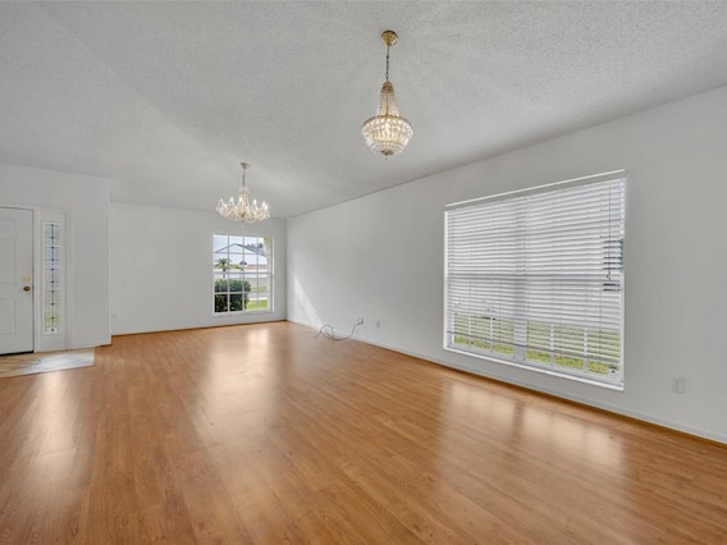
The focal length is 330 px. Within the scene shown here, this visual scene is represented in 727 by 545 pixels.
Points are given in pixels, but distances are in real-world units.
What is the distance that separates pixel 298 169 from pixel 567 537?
502 cm

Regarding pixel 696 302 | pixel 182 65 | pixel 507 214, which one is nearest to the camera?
pixel 696 302

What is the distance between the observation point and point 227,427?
279cm

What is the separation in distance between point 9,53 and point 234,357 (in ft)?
13.0

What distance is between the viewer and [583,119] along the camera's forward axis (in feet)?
9.81

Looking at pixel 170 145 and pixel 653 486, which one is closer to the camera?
pixel 653 486

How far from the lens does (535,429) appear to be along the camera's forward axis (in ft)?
8.81

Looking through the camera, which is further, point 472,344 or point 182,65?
point 472,344

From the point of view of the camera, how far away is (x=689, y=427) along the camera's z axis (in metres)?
2.51

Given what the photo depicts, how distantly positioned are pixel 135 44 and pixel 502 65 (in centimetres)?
298

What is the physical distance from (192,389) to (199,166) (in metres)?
3.44

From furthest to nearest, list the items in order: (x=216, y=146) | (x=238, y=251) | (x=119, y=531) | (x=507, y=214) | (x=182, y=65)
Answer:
(x=238, y=251), (x=216, y=146), (x=507, y=214), (x=182, y=65), (x=119, y=531)

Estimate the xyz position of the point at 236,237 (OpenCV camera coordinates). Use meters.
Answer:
(-3.14, -0.88, 8.37)

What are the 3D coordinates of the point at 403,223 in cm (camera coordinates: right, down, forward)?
(67, -80, 532)

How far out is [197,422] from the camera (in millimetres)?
2892

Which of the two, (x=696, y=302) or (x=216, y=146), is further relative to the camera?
(x=216, y=146)

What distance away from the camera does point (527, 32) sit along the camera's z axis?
213 cm

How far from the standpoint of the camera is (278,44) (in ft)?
8.53

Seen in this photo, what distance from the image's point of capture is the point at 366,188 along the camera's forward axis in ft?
18.8

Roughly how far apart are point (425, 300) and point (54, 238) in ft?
19.6

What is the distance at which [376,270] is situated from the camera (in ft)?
19.3

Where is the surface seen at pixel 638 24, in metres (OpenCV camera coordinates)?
(1.70, -1.53, 1.95)

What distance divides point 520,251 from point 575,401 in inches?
65.2
